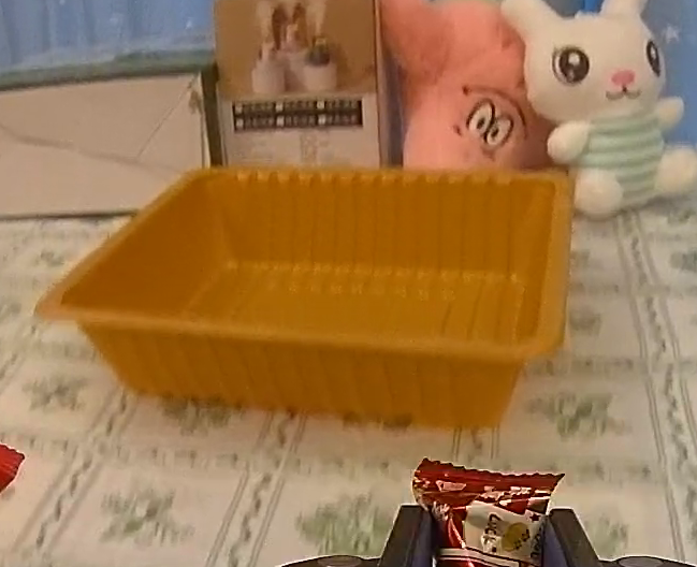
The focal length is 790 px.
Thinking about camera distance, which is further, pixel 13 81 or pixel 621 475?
pixel 13 81

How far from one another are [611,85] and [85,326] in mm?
412

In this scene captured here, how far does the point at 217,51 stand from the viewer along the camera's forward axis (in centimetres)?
64.7

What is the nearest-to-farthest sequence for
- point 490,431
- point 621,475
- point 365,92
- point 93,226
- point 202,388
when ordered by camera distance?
point 621,475 → point 490,431 → point 202,388 → point 365,92 → point 93,226

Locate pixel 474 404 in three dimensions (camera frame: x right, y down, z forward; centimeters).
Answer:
(6.0, 5.9, 38.3)

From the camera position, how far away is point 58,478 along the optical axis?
39.6 cm

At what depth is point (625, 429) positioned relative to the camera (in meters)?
0.386

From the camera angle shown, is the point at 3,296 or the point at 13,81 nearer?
the point at 3,296

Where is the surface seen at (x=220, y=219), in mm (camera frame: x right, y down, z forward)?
(-93, -46, 579)

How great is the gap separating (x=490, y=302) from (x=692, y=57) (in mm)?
426

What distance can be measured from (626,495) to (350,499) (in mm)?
128

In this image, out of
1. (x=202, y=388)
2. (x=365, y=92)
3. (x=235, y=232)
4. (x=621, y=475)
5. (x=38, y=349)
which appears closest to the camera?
(x=621, y=475)

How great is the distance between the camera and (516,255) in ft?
1.722

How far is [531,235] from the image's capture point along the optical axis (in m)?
0.513

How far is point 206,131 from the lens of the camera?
0.657m

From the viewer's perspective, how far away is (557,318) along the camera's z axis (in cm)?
35.8

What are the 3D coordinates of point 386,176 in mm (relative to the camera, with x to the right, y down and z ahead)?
(25, -72, 541)

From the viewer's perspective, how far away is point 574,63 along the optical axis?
57.6 centimetres

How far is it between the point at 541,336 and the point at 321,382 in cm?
11.4

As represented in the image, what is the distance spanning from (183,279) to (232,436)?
0.155 metres

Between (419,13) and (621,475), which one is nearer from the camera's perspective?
(621,475)

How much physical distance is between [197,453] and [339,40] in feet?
1.188

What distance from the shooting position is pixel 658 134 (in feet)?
1.975
